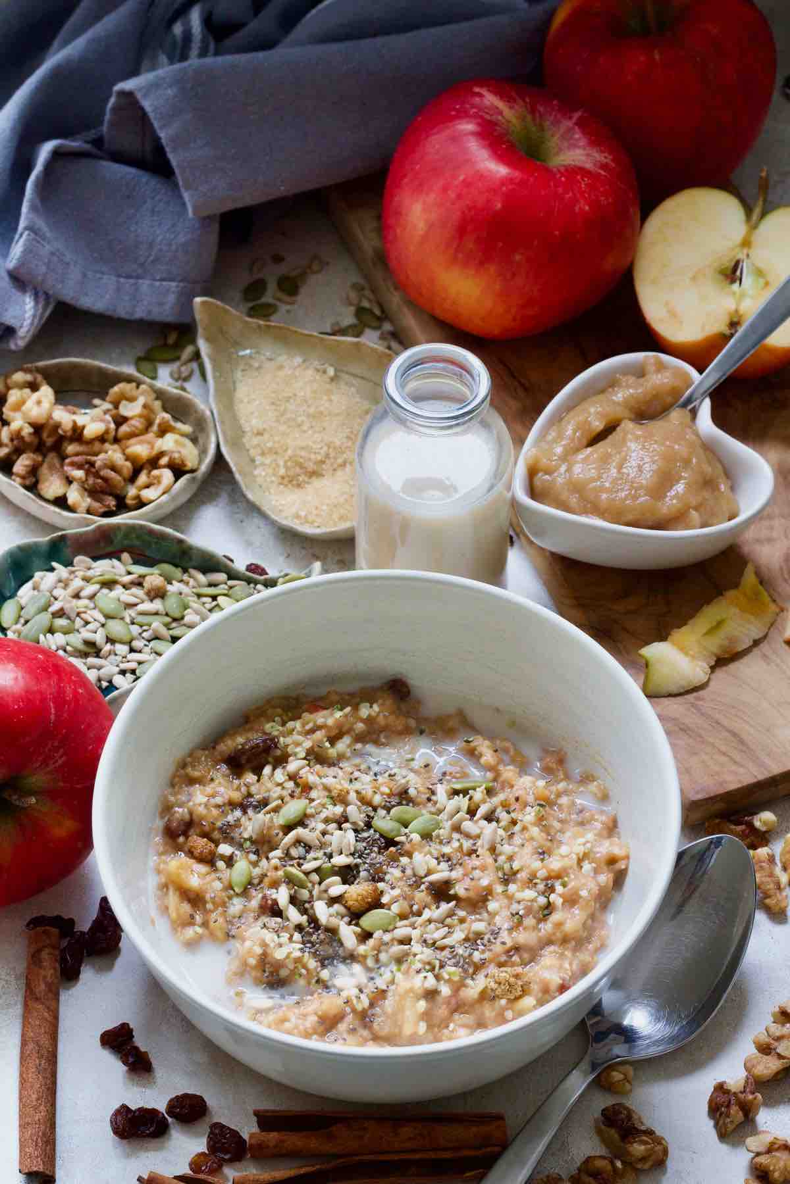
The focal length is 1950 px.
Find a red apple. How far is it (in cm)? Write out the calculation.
Position in the image: (508, 210)
Edge pixels: (392, 162), (629, 260)
Size in the image = √((629 - 392)² + (260 - 162)²) = 256 px
Actual size ≈ 8.1 cm
Depth = focal length × actual size / size in the image = 1950 × 8.1 / 256 = 61.7 cm
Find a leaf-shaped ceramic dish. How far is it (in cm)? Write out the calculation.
Position in the image: (275, 343)
Edge pixels: (225, 304), (322, 537)
Size in the image = √((322 - 225)² + (537 - 304)²) = 252 px
Actual size ≈ 8.3 cm
Depth = focal length × actual size / size in the image = 1950 × 8.3 / 252 = 64.2 cm
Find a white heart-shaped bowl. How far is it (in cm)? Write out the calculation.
Position in the image: (634, 538)
Edge pixels: (513, 479), (769, 497)
Size in the image = √((769 - 513)² + (497 - 479)²) = 257 px
Actual size ≈ 7.6 cm
Depth = focal length × actual size / size in the image = 1950 × 7.6 / 257 = 57.7 cm
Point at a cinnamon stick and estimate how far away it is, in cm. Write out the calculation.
Position in the image: (371, 1133)
Edge pixels: (247, 1138), (506, 1131)
Size in the image = √((506 - 247)² + (1138 - 1131)²) = 259 px
Actual size ≈ 6.6 cm
Depth = focal length × actual size / size in the image = 1950 × 6.6 / 259 = 49.7 cm
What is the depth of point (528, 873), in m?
0.500
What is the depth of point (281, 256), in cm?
68.3
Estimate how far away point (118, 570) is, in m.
0.592
